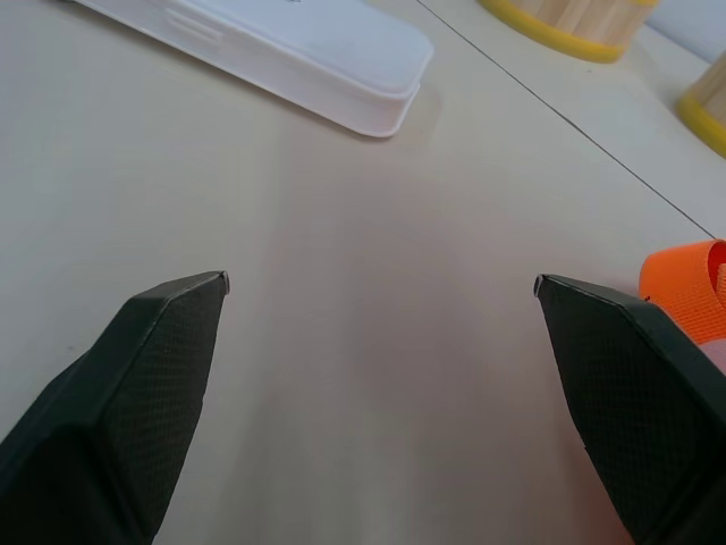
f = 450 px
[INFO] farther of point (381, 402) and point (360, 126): point (360, 126)
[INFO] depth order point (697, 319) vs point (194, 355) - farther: point (697, 319)
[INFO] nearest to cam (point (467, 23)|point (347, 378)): point (347, 378)
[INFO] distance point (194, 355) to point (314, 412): 0.046 meters
